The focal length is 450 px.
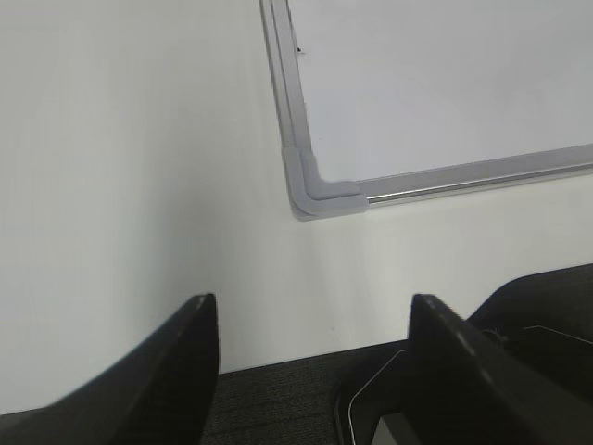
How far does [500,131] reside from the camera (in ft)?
0.987

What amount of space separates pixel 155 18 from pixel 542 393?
0.335 metres

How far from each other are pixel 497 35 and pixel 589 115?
0.080 m

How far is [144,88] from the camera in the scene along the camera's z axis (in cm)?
31.8

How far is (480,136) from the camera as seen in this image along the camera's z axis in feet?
0.986

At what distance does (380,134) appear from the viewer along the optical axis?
30.3 cm

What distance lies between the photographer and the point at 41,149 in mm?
311

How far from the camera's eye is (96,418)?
6.9 cm

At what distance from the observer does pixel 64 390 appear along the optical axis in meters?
0.279

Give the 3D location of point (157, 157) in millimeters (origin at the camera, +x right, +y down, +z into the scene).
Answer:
(-93, -34, 308)

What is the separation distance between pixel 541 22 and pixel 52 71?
341mm

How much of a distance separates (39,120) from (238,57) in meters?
0.143

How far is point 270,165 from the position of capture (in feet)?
0.998

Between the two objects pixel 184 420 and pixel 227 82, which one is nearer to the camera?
pixel 184 420

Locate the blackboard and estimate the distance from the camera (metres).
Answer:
[320,190], 0.296 metres

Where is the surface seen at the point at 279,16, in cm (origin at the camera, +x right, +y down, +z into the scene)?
(-1.2, -13.5, 32.3)
